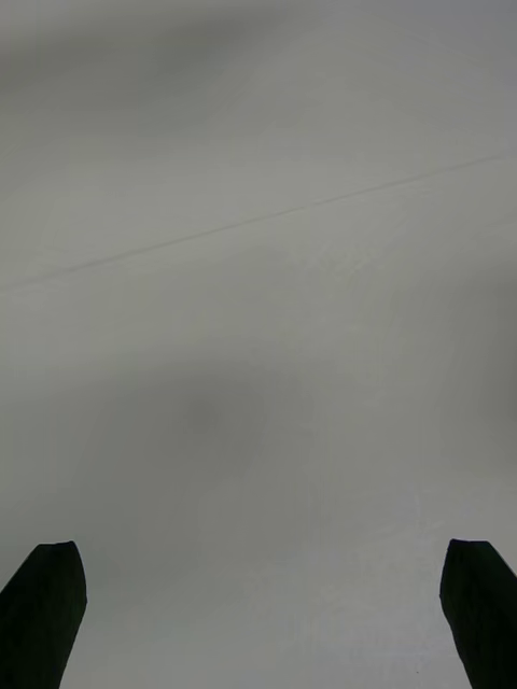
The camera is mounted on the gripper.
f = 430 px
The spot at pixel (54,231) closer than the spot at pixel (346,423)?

no

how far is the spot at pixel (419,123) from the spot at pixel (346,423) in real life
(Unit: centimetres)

27 centimeters

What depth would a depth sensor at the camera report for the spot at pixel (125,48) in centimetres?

45 centimeters

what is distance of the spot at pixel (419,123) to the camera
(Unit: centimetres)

37 centimeters

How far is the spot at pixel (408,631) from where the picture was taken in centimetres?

27 centimeters

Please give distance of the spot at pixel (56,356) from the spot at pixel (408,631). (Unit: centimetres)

34 centimeters

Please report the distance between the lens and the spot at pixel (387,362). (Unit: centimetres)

32 centimeters

